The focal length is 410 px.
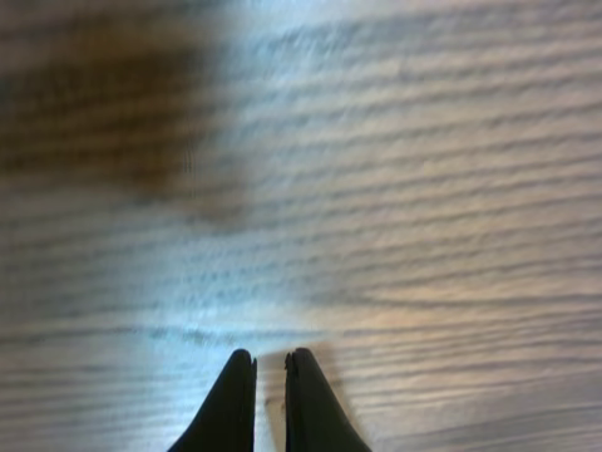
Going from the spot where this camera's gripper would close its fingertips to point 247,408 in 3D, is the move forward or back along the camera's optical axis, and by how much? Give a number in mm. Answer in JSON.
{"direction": "back", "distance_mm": 22}

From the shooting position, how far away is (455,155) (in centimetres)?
12.7

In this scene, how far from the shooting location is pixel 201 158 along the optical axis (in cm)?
10.6

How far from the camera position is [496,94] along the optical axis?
12.3cm

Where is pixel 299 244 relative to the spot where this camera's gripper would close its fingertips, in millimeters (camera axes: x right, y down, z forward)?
(9, -28, 30)

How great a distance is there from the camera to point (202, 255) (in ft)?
0.385

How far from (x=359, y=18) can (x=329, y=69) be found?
0.56 inches

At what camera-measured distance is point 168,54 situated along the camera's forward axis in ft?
0.310

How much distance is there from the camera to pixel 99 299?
0.114m

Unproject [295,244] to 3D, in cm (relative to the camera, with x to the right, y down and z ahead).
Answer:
(-0.2, 0.5, 12.4)

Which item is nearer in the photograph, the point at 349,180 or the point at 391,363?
the point at 349,180

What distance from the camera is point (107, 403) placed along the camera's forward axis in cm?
12.9

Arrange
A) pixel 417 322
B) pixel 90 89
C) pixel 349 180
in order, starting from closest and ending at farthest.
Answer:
pixel 90 89
pixel 349 180
pixel 417 322

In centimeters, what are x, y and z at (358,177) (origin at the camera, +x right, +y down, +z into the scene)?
(1.6, -1.4, 12.1)

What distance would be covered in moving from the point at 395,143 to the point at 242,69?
0.048 m

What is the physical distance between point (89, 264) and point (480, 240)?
0.124m

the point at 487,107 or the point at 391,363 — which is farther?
the point at 391,363

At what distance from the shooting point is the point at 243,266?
122 millimetres

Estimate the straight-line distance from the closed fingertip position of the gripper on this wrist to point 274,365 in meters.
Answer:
0.048

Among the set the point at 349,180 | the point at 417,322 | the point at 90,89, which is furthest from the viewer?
the point at 417,322

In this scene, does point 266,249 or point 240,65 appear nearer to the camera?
point 240,65

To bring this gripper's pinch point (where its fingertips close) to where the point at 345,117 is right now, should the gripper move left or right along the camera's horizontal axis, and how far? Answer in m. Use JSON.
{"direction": "right", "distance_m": 0.021}

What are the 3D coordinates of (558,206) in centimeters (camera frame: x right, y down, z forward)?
(8.7, -0.7, 14.6)

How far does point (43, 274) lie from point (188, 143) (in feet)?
0.179

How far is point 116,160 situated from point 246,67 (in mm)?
41

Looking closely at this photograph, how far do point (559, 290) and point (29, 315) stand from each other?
0.184 m

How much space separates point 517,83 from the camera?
123 mm
